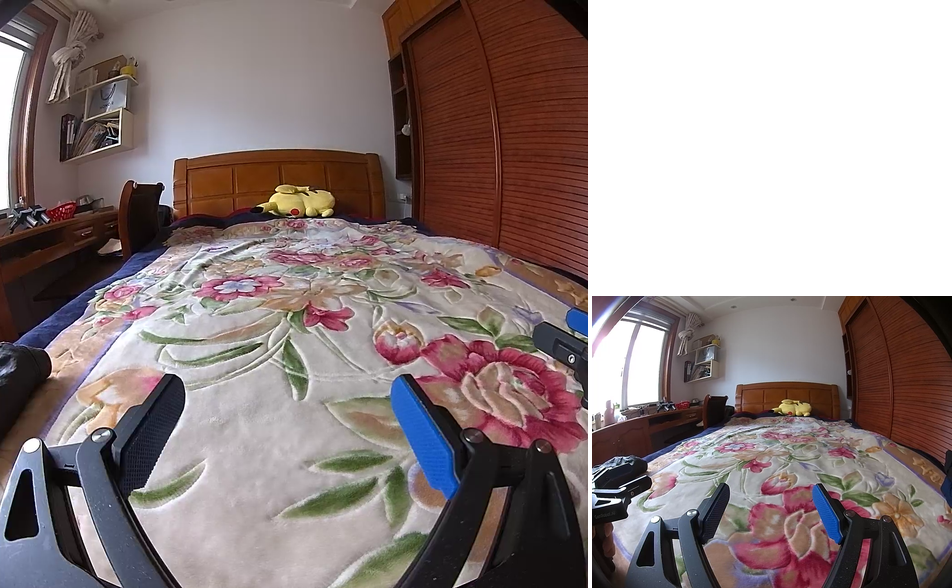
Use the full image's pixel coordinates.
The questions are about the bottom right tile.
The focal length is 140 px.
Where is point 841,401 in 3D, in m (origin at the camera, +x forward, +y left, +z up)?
(1.643, -0.963, 0.649)

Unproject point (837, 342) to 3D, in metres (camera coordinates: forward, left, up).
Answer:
(1.389, -0.981, 1.562)

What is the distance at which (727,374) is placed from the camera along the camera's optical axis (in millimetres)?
1837

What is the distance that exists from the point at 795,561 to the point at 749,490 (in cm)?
12.5

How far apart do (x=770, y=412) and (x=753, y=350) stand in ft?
3.534

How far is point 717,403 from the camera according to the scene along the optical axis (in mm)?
1458

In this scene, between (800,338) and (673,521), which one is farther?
(800,338)

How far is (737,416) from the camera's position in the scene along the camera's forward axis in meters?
1.622

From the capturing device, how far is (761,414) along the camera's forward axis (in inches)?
60.62

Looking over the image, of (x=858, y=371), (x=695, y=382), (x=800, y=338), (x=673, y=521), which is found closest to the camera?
(x=673, y=521)

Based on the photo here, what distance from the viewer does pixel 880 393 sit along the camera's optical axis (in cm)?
70.0

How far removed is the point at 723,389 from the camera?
6.289 ft

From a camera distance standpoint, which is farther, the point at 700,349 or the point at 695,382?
the point at 695,382

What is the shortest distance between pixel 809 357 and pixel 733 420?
1337 mm

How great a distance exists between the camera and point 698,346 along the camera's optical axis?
62.77 inches

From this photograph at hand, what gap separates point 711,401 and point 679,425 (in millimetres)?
581

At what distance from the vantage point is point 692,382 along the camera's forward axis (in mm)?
1858
